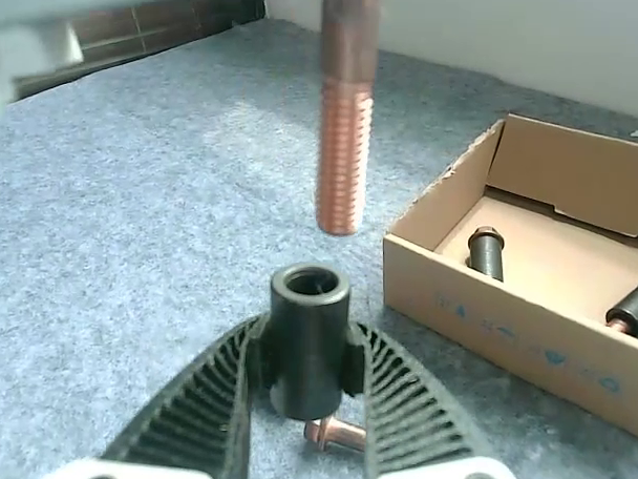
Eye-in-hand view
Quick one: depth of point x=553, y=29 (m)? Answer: 0.431 m.
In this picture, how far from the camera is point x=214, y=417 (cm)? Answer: 8.7 cm.
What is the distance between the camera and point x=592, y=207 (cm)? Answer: 29.5 cm.
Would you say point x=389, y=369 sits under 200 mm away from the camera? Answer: Yep.
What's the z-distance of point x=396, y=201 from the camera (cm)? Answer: 34.5 cm.
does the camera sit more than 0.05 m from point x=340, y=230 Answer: Yep.
